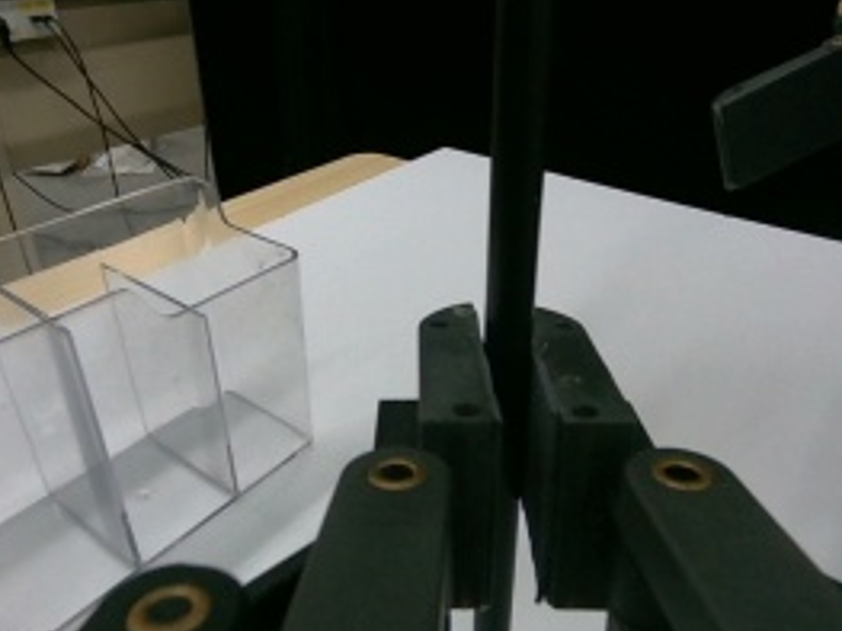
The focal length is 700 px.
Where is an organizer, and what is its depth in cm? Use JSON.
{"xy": [62, 369], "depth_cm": 18.0}
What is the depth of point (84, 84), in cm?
150.1
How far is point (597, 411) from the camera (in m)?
0.07
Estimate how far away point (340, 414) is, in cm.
30.2
